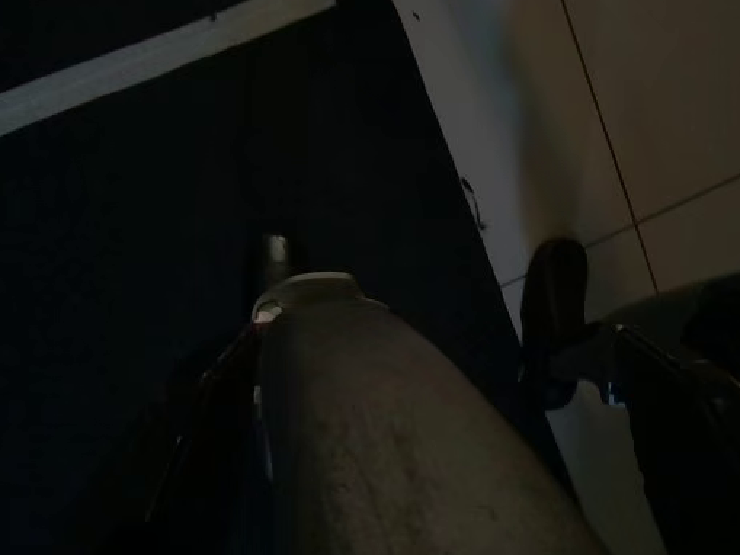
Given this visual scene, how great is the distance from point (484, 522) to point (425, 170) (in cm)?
50.5

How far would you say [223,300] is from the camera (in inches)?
22.49

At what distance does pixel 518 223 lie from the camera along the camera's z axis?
1.970 ft

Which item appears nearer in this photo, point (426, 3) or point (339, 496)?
point (339, 496)

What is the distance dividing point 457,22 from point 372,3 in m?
0.08

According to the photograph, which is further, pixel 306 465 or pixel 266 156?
pixel 266 156

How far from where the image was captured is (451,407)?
0.372ft

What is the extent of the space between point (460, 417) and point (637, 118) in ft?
1.92

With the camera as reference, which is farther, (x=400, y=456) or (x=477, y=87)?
(x=477, y=87)

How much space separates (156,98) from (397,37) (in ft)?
0.75

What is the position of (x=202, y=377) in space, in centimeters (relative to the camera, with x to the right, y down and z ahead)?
(-2.4, 1.4, 8.6)

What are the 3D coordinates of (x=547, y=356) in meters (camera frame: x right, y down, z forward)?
(0.184, 0.082, 0.593)

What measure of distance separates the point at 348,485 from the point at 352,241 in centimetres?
47.9

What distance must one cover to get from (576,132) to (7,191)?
54.5cm

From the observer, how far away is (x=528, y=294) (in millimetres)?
603

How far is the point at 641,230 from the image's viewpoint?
0.61m

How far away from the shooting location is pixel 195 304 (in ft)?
1.87

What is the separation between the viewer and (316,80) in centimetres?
54.9

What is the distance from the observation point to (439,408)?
112mm

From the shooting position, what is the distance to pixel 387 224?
0.57m

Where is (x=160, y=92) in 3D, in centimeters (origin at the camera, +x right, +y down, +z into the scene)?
(-18.6, -16.6, 53.9)
